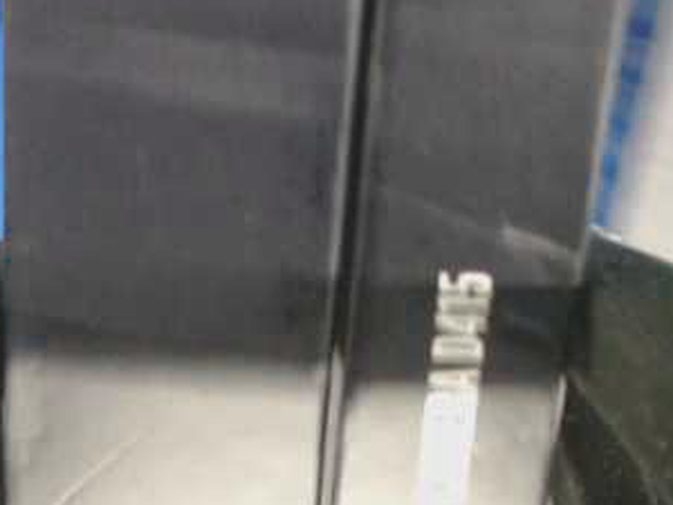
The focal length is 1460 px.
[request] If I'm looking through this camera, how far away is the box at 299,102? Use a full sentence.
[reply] In camera coordinates, the box at 299,102 has a depth of 120 millimeters.
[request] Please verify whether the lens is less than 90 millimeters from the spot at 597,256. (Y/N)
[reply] N
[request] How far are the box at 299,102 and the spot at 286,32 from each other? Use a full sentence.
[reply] A straight line from the box at 299,102 to the spot at 286,32 would be 6 millimeters long.
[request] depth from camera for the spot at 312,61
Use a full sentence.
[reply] The distance between the lens and the spot at 312,61 is 119 millimeters.
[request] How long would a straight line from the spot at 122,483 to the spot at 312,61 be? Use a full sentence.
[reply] distance from the spot at 122,483 to the spot at 312,61 is roughly 45 millimeters
